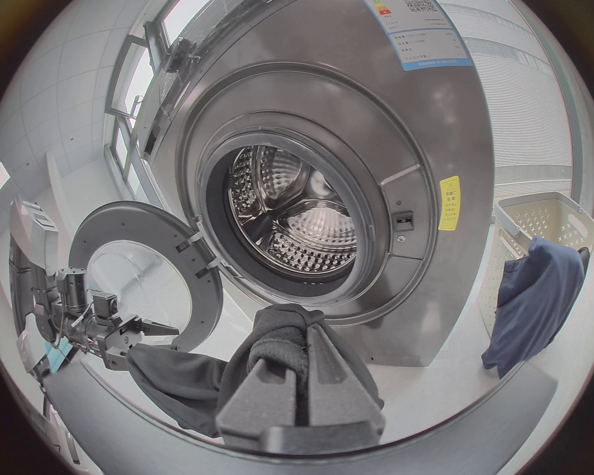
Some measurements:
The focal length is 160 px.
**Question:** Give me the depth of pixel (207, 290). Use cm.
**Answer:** Roughly 35.0 cm.

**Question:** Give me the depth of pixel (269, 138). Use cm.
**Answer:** Roughly 15.9 cm.

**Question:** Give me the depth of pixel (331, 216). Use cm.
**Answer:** Roughly 50.5 cm.

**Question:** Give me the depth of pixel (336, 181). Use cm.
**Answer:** Roughly 15.8 cm.

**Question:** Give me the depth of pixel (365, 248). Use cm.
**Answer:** Roughly 18.6 cm.

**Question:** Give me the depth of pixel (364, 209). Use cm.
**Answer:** Roughly 16.2 cm.

